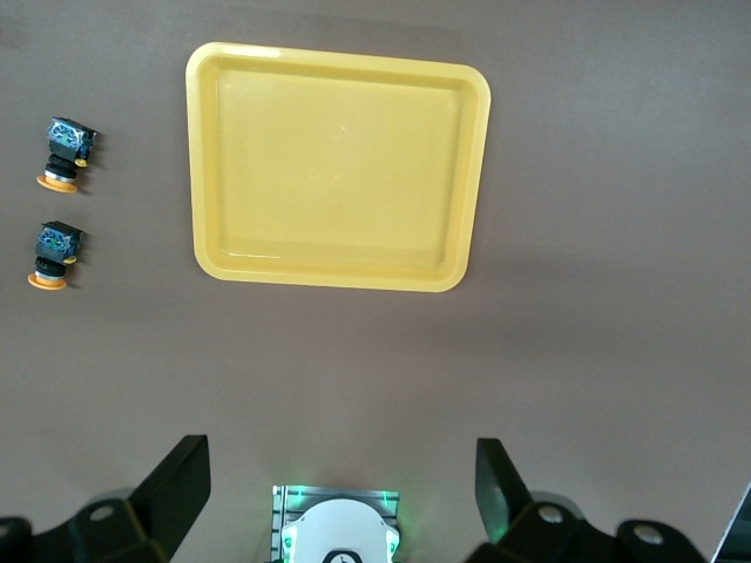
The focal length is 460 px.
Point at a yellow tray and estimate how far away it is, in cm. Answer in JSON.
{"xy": [337, 161], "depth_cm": 54.4}
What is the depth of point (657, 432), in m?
0.695
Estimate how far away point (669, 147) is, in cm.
55.9
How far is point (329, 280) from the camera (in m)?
0.564
